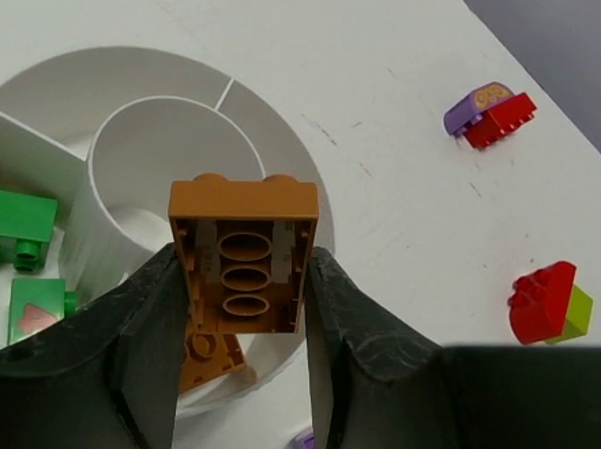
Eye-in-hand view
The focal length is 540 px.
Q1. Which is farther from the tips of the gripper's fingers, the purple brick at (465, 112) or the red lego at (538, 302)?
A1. the purple brick

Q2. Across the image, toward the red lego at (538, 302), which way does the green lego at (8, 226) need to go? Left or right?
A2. right

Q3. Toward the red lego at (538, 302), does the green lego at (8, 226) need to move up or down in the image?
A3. down

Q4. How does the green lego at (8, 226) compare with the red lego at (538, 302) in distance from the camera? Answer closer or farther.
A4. closer

